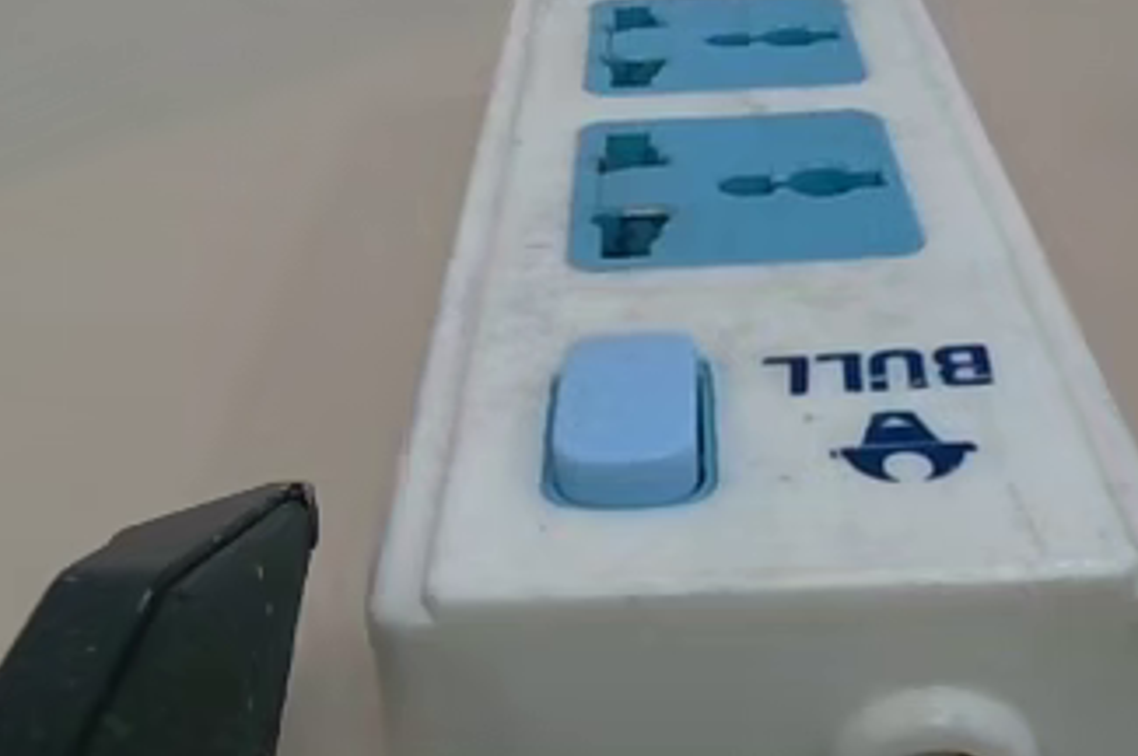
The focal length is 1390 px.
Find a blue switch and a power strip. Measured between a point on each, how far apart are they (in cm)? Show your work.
Blue switch: at (625, 435), depth: about 9.7 cm
Power strip: at (782, 512), depth: about 10.2 cm
Offset in the image plane: about 1.3 cm
Depth offset = 10.2 - 9.7 = 0.5 cm
Distance = sqrt(offset in the image plane^2 + depth offset^2) = sqrt(1.3^2 + 0.5^2) = 1.4 cm
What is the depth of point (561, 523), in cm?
10.4
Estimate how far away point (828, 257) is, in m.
0.12
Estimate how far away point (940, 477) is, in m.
0.10
